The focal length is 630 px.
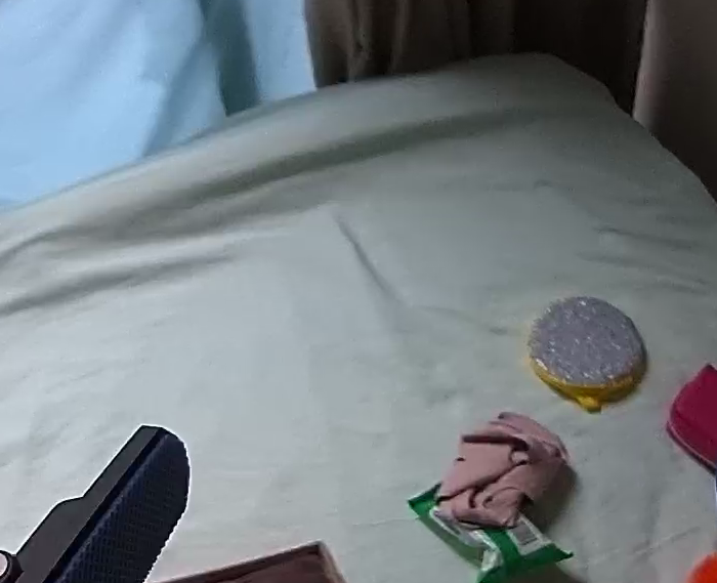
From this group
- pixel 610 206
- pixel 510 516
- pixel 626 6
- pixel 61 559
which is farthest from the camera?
pixel 626 6

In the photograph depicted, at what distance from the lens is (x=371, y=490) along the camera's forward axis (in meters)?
0.474

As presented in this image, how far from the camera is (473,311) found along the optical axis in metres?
0.573

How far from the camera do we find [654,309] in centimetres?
54.9

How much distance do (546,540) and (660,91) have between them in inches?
28.31

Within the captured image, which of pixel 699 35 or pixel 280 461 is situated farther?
pixel 699 35

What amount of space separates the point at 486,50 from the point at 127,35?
0.528m

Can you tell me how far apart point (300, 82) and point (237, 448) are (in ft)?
2.075

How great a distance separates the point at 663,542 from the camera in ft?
1.339

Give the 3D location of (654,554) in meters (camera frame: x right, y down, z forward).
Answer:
(0.213, 0.200, 0.403)

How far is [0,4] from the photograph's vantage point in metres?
0.718

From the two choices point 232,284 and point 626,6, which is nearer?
point 232,284

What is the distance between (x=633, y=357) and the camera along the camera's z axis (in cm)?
50.5

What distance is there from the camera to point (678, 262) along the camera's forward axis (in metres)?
0.580

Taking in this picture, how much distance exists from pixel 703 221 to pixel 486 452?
14.90 inches

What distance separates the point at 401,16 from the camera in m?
0.726

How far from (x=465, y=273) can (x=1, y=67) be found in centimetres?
73.2

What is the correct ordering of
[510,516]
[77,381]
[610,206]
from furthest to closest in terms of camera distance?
[610,206]
[77,381]
[510,516]

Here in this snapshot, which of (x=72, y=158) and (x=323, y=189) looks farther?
(x=72, y=158)

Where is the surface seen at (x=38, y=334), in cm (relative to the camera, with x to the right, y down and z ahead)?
(-34.0, 4.7, 60.4)

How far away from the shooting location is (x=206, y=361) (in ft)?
1.866

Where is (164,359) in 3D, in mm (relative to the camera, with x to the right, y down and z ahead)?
(-184, 64, 574)

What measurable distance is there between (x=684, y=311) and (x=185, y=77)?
0.778 meters
